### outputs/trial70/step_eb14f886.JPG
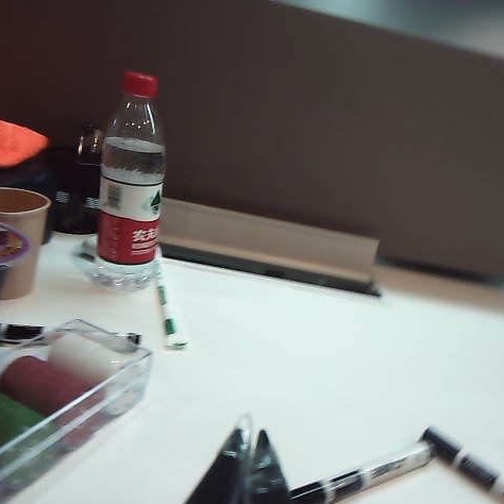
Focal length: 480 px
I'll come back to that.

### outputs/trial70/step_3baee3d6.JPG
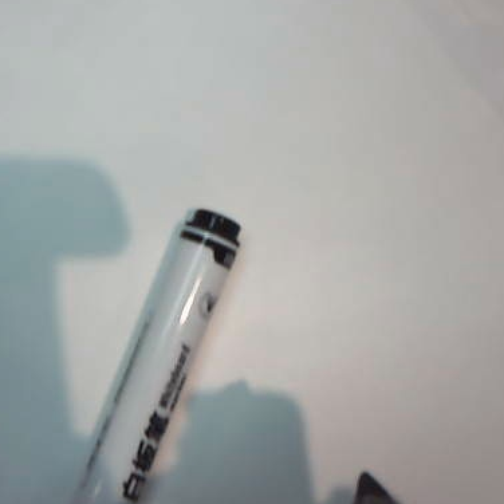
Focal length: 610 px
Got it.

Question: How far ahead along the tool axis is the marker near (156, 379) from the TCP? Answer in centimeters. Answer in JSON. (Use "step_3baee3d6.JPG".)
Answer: {"result_cm": 5}

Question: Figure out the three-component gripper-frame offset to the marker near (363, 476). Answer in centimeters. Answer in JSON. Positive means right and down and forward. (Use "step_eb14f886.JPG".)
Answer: {"right_cm": 6, "down_cm": 22, "forward_cm": 16}

